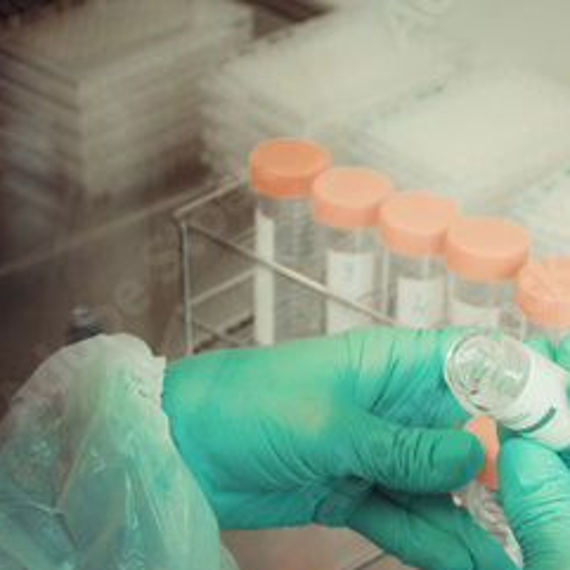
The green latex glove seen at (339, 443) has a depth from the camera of 708 mm.
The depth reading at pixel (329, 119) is 908 mm.
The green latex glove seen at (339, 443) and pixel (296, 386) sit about 26 mm from each other.
